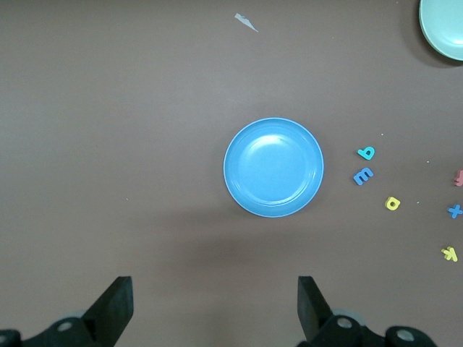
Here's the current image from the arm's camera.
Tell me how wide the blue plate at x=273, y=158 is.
roughly 19.5cm
